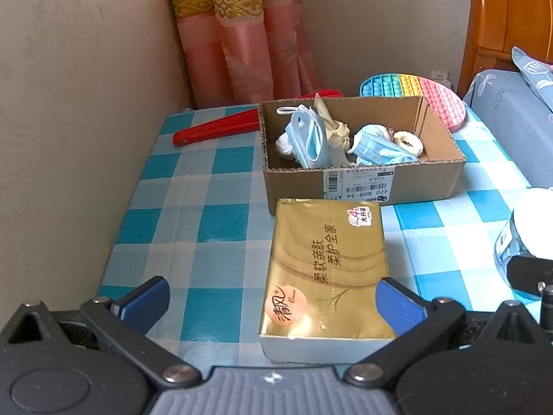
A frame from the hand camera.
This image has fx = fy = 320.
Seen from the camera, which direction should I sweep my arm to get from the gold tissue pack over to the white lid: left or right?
right
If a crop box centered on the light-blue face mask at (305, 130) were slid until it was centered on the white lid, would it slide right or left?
right
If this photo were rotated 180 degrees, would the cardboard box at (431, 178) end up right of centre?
no
